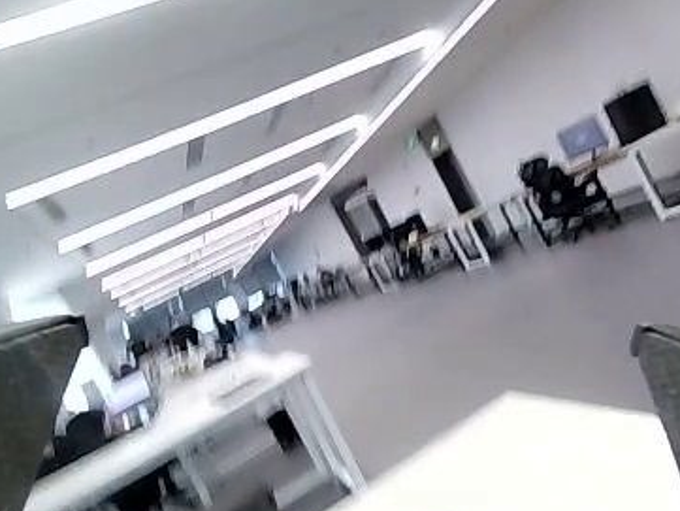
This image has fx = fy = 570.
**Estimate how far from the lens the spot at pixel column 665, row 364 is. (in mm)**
85 millimetres

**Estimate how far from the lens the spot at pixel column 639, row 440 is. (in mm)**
570 millimetres

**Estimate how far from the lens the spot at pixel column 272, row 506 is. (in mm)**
272 millimetres

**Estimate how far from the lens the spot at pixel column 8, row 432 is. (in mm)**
78 millimetres

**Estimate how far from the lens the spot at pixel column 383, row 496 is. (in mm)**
725 millimetres

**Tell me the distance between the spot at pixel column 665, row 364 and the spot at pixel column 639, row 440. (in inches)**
22.8 inches

